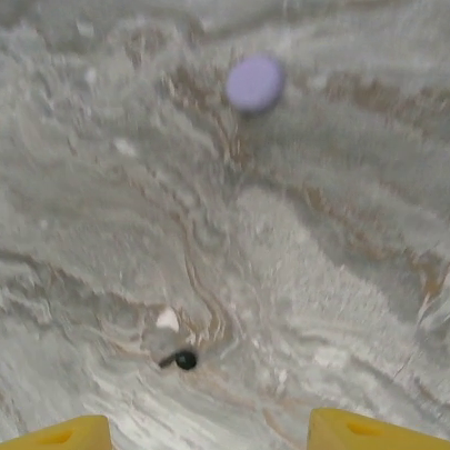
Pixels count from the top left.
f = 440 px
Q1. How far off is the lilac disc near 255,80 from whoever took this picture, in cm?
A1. 36.5 centimetres

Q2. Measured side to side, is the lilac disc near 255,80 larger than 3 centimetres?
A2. yes

